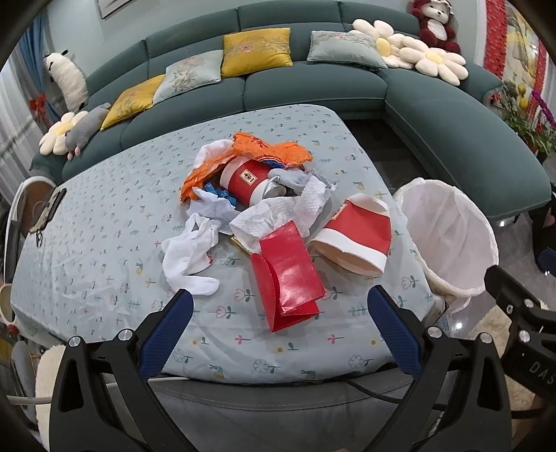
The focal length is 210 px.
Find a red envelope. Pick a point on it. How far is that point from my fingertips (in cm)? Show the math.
Where the fingertips would meet: pixel (278, 281), depth ~ 13.1 cm
Red envelope: pixel (288, 281), depth ~ 19.2 cm
Ahead = object depth - fingertip depth = 19.2 - 13.1 = 6.1 cm
Right of the fingertips ~ 0.9 cm
Down from the fingertips ~ 1.6 cm
Straight-line distance = sqrt(ahead**2 + right**2 + down**2) = sqrt(6.1**2 + 0.9**2 + 1.6**2) = 6.4 cm
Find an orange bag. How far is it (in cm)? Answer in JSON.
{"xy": [288, 154], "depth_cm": 33.7}
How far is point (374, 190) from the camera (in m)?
0.30
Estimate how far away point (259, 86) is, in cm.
82.7
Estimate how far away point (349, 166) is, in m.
0.34
